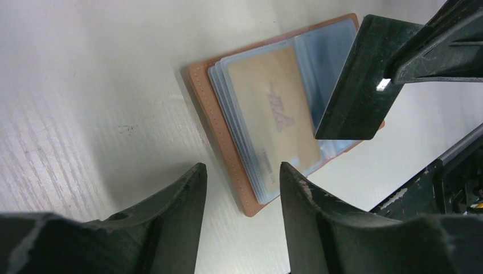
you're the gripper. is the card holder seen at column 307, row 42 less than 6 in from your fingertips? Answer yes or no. yes
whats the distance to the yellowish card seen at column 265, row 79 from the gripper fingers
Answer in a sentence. It measures 2.3 in.
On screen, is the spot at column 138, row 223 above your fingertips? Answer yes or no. No.
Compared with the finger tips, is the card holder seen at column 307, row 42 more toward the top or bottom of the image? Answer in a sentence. The card holder seen at column 307, row 42 is closer to the top edge than the finger tips.
